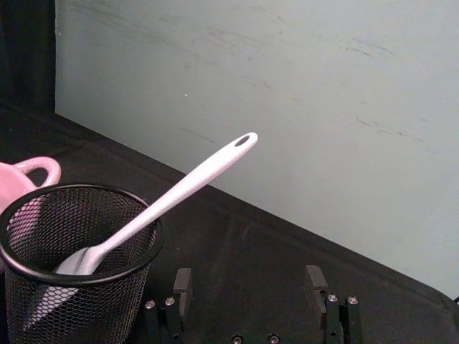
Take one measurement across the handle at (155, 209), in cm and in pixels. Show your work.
Actual size ≈ 13.2 cm
Opposite edges: (99, 252), (256, 134)
Size in the image = √((256 - 99)² + (252 - 134)²) = 196 px
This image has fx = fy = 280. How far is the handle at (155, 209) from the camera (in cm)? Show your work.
Distance from the camera = focal length × actual size / size in the image = 280 × 13.2 / 196 = 18.9 cm
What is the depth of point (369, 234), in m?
0.725
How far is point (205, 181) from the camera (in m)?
0.184
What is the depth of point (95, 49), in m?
0.767
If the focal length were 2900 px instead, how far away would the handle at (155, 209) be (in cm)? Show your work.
Distance from the camera = focal length × actual size / size in the image = 2900 × 13.2 / 196 = 195.3 cm
